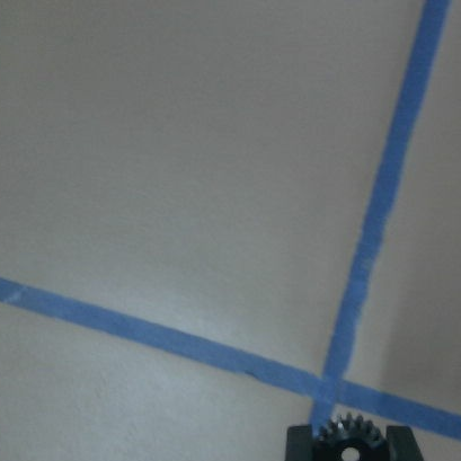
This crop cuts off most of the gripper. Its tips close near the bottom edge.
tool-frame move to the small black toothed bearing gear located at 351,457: Right 0.1 cm; up 0.1 cm; back 0.1 cm.
